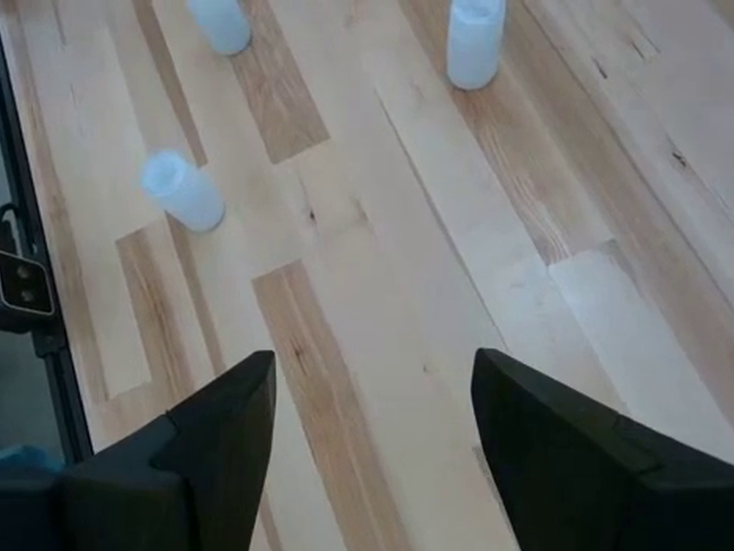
Would a straight-line move of 17 in from the gripper's fingertips be enough to reach the bottle @ (x=178, y=186)?
yep
The bottle @ (x=178, y=186) stays where it is. Does the small vial @ (x=234, y=33) need to move up or down in the image to get there?
down
which way would the small vial @ (x=234, y=33) have to go, left or right, to be in the middle of the frame horizontally?
right
Does a 6 in forward stroke of the gripper carry the fingertips past the small vial @ (x=234, y=33)?
nope
